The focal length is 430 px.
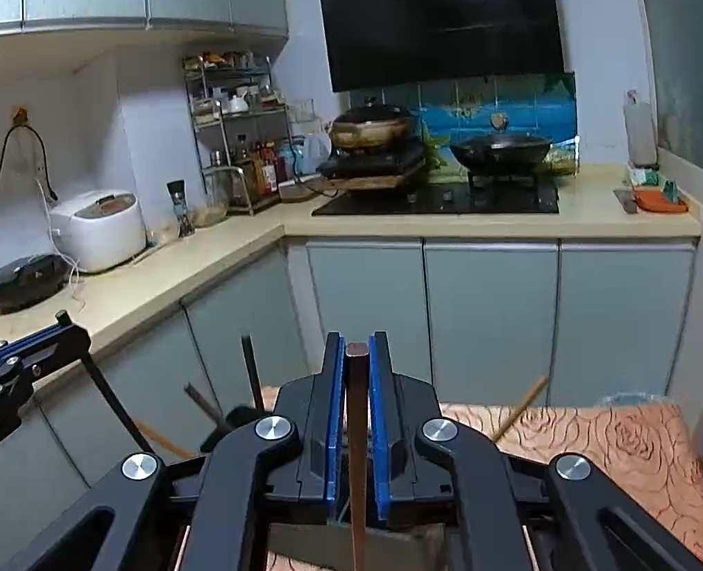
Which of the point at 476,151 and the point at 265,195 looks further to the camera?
the point at 265,195

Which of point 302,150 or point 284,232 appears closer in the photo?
point 284,232

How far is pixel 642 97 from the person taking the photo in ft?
3.70

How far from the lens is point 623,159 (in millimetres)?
1260

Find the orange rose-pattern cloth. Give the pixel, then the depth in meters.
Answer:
(624, 440), 0.448 meters

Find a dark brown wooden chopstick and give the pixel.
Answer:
(357, 482)

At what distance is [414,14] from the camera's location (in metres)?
1.24

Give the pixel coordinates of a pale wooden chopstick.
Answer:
[520,406]

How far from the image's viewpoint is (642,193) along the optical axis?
0.96m

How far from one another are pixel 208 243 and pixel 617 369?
4.091 ft

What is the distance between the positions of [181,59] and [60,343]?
1.46 meters

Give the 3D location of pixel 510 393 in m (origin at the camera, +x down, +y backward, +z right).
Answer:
(0.337, -1.214, 0.480)

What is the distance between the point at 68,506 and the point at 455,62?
1.64 m

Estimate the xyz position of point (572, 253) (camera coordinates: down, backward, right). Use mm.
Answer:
(-70, -965, 552)

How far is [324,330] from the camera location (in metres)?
1.41

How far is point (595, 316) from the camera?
1.00m

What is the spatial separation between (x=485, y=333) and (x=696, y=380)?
614 millimetres

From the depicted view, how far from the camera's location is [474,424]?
1.801 ft

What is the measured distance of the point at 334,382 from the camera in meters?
0.10

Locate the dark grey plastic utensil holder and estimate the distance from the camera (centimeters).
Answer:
(407, 556), 31.0 centimeters

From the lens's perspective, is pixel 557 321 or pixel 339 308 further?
pixel 339 308
